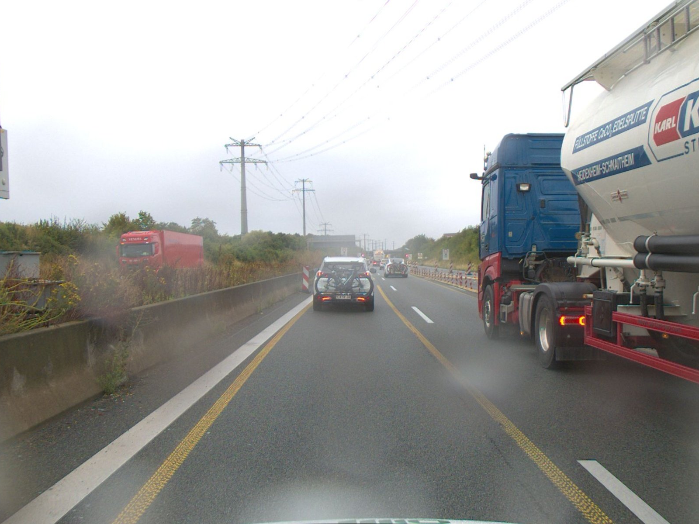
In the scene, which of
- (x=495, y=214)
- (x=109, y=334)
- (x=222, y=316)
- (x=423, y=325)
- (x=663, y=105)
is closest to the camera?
(x=663, y=105)

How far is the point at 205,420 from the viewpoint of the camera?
6.76 meters

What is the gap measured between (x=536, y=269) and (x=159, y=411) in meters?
7.81

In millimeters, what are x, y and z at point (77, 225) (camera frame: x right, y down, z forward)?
(-28187, -3640, 73390)

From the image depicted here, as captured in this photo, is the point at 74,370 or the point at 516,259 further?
the point at 516,259

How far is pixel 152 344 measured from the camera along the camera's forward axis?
10.1m

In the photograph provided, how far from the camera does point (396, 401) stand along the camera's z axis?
769 centimetres

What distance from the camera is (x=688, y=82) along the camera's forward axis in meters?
6.06

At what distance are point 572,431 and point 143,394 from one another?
4636mm

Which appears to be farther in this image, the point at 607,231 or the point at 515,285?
the point at 515,285

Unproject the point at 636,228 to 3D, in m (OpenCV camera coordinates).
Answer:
(3.12, -0.35, 7.61)

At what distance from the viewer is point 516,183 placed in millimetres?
12606

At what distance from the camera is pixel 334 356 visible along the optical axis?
36.6 feet

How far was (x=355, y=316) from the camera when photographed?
63.2 ft

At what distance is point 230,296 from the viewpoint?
1634 centimetres

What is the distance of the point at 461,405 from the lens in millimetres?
7394

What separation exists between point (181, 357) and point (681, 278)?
7.21 meters

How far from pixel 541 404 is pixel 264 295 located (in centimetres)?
1515

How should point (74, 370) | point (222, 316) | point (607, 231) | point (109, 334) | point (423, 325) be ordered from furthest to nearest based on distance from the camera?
point (423, 325), point (222, 316), point (607, 231), point (109, 334), point (74, 370)

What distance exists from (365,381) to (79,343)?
3439mm

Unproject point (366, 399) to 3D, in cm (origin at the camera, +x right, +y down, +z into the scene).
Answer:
(19, 145, 778)

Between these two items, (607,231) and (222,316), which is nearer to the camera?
(607,231)

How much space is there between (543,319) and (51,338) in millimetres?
6804
